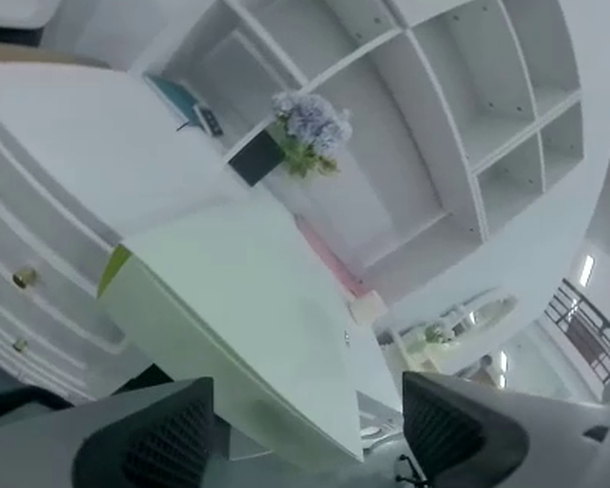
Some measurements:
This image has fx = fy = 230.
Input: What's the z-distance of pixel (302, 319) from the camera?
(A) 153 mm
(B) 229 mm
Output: (B)
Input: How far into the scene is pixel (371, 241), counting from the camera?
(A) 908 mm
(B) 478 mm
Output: (A)
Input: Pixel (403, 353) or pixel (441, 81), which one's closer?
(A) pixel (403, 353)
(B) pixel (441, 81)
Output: (B)
